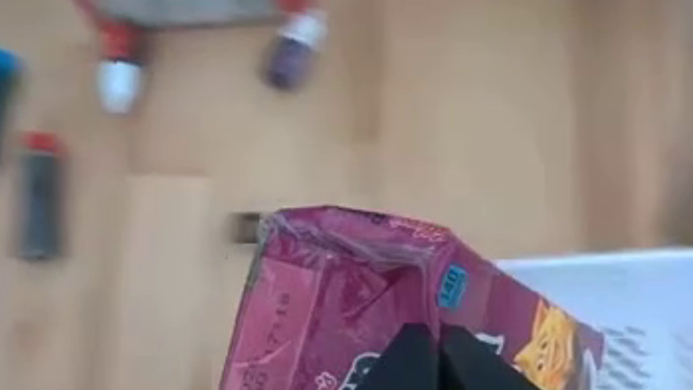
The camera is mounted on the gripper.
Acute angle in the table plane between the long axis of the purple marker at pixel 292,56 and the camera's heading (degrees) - 30 degrees
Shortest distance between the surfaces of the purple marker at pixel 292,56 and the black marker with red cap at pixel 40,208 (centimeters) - 11 centimetres
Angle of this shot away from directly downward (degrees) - 18 degrees
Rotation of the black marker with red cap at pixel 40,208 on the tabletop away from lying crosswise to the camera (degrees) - 84 degrees
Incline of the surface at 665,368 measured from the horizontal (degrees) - 5 degrees
